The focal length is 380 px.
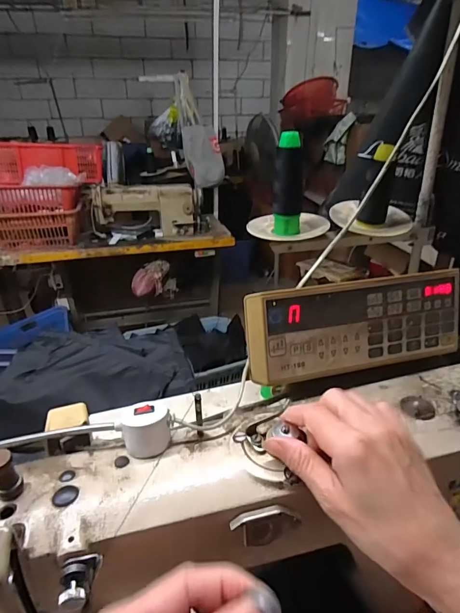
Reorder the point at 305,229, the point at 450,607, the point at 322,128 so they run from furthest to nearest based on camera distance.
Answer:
the point at 322,128 > the point at 305,229 > the point at 450,607

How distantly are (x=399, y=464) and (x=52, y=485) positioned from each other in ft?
0.763

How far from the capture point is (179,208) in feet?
5.345

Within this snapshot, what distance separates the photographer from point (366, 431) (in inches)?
9.41

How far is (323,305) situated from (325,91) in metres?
2.558

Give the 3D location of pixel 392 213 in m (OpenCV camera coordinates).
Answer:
(0.263, -0.150, 0.612)

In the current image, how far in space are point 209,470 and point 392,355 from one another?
0.212 meters

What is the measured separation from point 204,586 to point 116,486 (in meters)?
0.100

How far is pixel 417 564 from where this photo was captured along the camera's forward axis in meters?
0.206

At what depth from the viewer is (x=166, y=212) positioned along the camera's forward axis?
5.324ft

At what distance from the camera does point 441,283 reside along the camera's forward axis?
37.5 cm

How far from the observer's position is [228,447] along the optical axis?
29.3cm

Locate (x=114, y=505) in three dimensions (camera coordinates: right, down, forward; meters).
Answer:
(-0.077, 0.133, 0.254)

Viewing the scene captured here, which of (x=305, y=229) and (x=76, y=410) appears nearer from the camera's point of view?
(x=76, y=410)

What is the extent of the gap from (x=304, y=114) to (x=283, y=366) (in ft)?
7.834

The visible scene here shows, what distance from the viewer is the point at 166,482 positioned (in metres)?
0.268

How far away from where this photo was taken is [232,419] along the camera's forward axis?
0.324 meters

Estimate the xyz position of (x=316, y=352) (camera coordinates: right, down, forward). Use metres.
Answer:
(0.080, 0.043, 0.350)

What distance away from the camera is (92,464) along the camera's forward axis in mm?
284

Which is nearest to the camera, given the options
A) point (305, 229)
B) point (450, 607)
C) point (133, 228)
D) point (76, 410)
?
point (450, 607)

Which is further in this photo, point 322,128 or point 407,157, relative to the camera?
point 322,128

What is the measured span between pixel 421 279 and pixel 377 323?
2.43 inches

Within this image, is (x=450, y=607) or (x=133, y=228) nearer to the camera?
(x=450, y=607)
